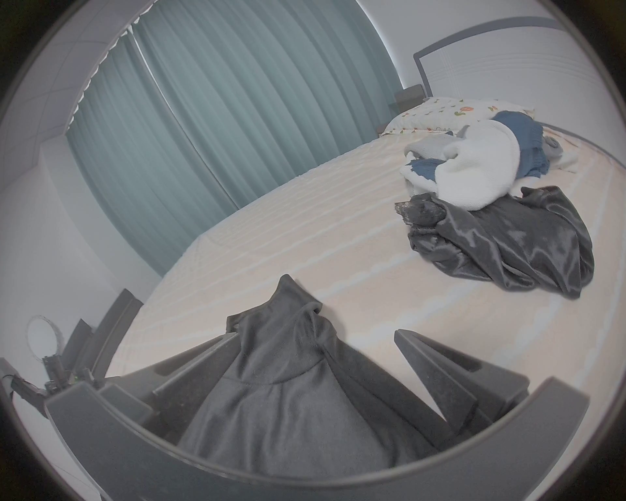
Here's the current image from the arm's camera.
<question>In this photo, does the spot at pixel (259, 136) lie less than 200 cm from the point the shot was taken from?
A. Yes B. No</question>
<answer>A. Yes</answer>
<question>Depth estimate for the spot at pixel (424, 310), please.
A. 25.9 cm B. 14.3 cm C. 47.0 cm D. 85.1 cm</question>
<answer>B. 14.3 cm</answer>
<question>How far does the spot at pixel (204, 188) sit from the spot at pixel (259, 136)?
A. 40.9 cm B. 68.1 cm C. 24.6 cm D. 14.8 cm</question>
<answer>B. 68.1 cm</answer>
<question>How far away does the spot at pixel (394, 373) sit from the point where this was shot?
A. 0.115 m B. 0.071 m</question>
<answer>A. 0.115 m</answer>
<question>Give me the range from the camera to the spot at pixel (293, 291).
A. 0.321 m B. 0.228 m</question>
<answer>B. 0.228 m</answer>
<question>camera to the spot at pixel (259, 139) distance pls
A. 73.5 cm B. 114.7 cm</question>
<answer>B. 114.7 cm</answer>
